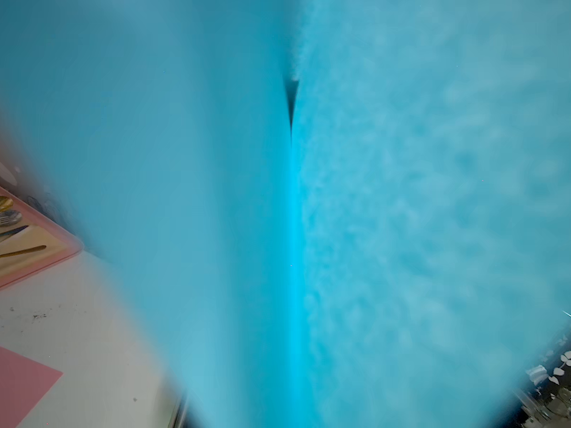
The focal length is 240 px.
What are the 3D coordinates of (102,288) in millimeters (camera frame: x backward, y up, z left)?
(-558, -155, 411)

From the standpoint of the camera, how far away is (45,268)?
1.697ft

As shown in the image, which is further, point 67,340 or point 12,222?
point 12,222

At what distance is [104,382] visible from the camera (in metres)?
0.424

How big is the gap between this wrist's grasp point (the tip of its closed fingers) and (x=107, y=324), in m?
0.568

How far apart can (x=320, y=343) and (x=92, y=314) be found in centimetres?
61.0

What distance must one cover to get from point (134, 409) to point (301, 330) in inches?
20.15

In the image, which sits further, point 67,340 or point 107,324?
point 107,324

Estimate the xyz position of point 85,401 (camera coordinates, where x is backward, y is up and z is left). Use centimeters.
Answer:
(-39.1, -27.4, 31.1)

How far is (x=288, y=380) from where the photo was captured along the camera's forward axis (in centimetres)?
6.8

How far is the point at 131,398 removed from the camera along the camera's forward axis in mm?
427

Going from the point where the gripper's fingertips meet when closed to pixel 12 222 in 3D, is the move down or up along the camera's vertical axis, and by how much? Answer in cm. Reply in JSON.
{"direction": "up", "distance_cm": 3.2}

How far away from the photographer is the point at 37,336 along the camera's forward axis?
1.377 ft

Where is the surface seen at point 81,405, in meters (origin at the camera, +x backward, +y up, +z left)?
(-0.384, -0.275, 0.312)

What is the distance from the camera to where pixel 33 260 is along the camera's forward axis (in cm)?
51.2

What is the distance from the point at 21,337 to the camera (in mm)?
406

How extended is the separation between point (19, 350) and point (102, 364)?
114 millimetres

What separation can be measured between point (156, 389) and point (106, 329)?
0.152 metres

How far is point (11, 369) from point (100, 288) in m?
0.195

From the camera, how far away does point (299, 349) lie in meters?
0.070

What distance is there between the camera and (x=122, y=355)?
0.472m

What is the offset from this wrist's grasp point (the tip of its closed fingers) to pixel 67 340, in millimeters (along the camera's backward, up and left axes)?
(-345, -160, 387)
